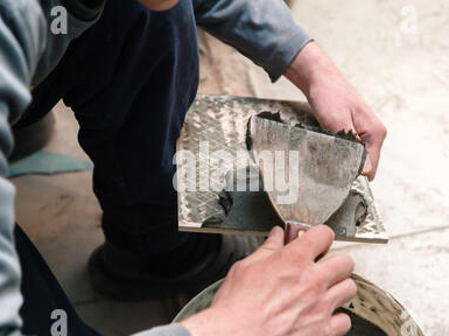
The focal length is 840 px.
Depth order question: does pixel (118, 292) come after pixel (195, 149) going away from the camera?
yes
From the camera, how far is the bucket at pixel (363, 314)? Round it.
88 cm
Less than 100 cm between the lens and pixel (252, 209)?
yes
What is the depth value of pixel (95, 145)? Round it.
90 cm
